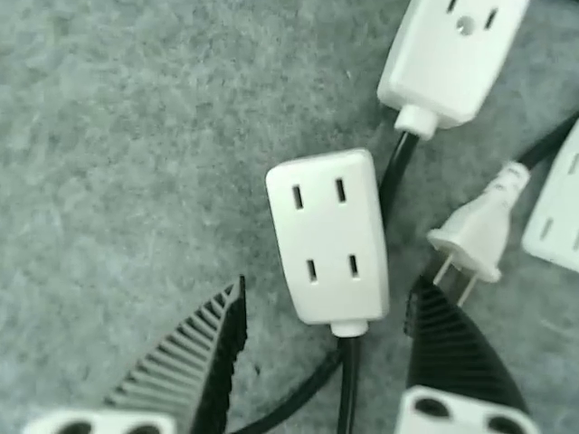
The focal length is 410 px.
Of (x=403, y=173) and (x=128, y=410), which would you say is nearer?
(x=128, y=410)

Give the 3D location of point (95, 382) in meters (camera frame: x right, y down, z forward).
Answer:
(-0.064, 0.055, 0.136)

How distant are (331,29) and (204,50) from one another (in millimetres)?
42

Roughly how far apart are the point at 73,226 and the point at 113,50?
5.8 centimetres

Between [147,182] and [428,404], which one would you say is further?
[147,182]

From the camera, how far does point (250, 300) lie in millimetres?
137

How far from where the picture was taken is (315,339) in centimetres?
13.9

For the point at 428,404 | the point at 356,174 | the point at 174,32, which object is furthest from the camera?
the point at 174,32

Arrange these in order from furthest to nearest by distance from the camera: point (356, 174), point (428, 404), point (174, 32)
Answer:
point (174, 32) → point (356, 174) → point (428, 404)

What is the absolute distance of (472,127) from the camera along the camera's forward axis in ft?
0.454

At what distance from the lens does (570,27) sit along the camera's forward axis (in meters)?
0.139

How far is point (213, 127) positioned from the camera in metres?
0.133

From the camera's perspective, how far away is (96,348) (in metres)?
0.135

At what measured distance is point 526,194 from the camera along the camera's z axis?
0.463 ft

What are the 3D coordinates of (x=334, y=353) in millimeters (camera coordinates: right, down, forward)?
(16, 46, 139)

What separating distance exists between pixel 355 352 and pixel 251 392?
1.48 inches

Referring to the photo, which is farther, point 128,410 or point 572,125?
point 572,125

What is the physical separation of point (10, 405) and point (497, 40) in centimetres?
19.0

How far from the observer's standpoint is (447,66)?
117mm

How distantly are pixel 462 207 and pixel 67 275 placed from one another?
5.16 inches

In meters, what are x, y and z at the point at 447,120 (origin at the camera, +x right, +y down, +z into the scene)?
(0.047, -0.028, 0.120)

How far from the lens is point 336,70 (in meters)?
0.135
